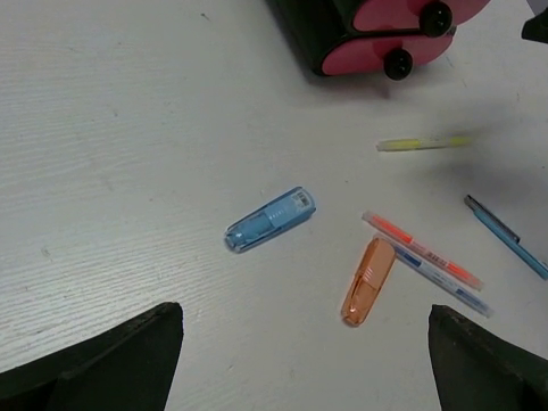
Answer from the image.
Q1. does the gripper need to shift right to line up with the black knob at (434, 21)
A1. Yes.

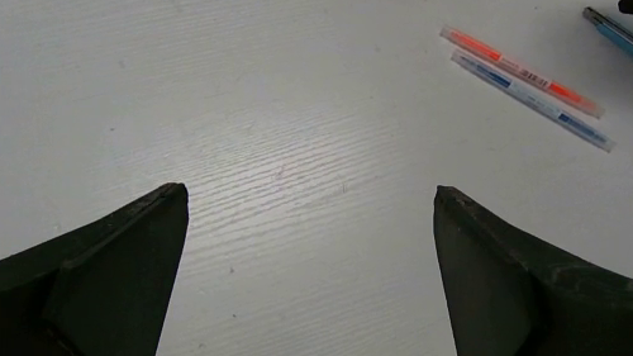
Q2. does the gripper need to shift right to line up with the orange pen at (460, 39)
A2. Yes.

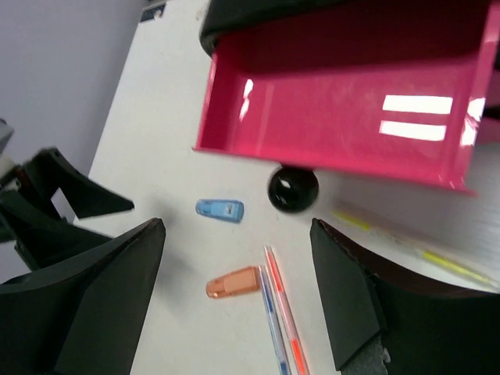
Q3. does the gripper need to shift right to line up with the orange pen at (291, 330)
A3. Yes.

